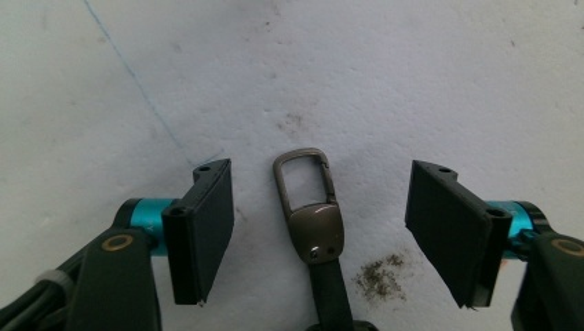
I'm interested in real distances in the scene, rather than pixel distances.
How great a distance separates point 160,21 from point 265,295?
4.46 inches

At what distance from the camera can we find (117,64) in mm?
111

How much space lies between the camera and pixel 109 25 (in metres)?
0.111

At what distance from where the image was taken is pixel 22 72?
0.107 m

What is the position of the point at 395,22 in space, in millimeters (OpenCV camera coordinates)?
(43, -60, 125)

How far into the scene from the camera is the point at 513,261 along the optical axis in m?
0.121

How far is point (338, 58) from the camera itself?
0.121 meters

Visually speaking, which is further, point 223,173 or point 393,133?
point 393,133

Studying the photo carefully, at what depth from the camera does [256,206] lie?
11.7cm

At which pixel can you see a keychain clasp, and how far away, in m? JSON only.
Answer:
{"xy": [310, 207], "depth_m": 0.113}

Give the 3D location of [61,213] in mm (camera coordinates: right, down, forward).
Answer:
(-84, 17, 108)

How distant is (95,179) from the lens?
11.0 cm

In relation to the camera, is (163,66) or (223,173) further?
(163,66)

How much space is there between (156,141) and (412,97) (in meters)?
0.104

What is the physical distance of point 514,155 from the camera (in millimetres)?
130

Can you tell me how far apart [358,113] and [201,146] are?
6.4 centimetres

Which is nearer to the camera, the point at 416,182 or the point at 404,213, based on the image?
the point at 416,182

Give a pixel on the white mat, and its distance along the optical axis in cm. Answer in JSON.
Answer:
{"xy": [426, 83], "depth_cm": 12.6}

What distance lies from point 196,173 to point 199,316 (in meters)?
0.061
